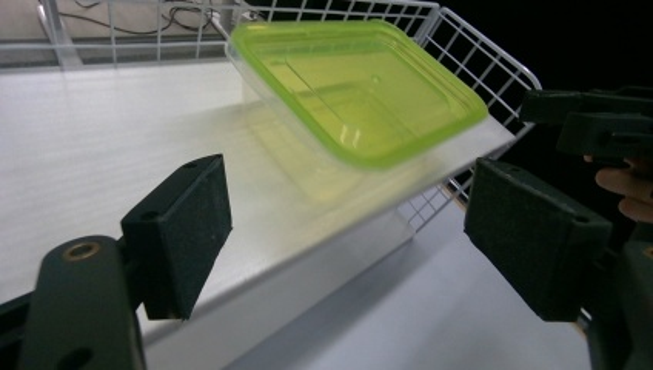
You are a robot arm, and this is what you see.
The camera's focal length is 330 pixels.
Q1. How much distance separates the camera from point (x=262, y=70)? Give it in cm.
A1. The depth is 16.8 cm.

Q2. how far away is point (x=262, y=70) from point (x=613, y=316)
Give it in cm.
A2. About 15.9 cm, straight-line.

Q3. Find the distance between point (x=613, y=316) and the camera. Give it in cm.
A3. It's 6.6 cm away.

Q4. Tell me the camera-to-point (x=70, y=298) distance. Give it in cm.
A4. That's 5.5 cm.

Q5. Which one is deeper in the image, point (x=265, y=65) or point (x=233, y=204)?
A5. Point (x=265, y=65), by depth.

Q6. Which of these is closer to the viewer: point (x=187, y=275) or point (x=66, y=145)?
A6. Point (x=187, y=275), I think.

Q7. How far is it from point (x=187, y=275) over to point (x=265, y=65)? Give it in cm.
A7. Estimated: 13.8 cm.

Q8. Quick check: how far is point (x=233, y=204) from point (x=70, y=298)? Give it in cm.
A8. roughly 10.6 cm

